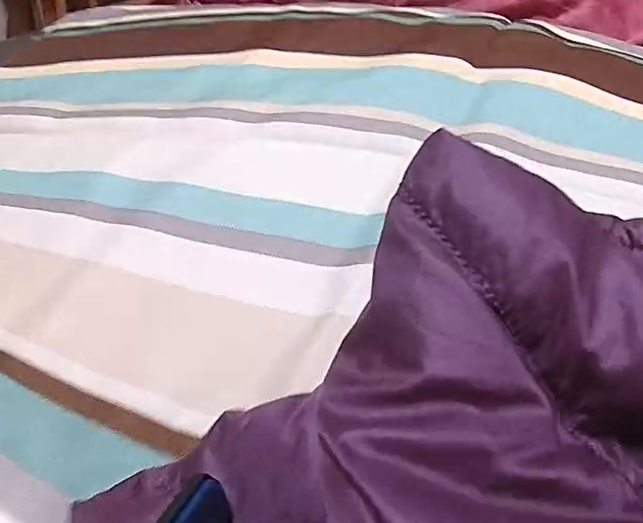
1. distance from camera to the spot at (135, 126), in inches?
11.1
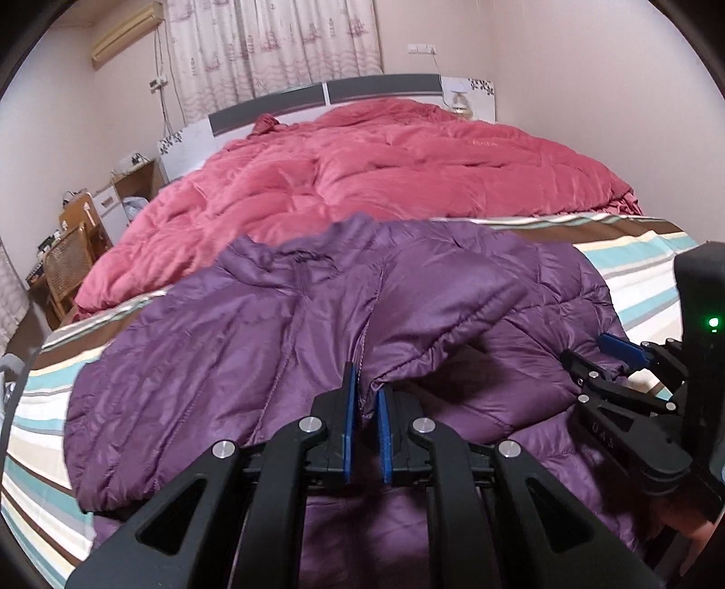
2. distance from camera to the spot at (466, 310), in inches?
4.1
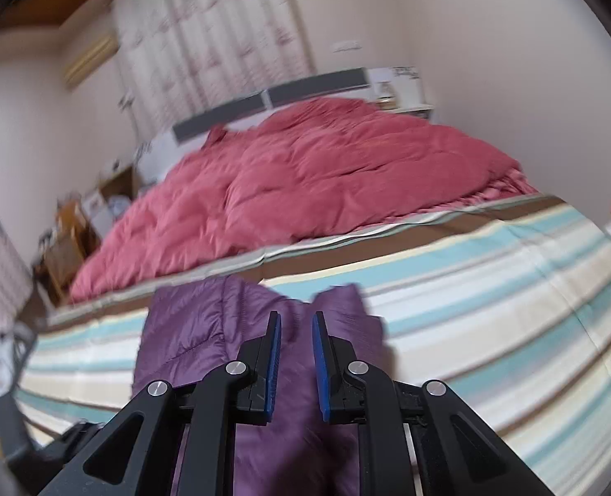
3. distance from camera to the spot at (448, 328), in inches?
10.7
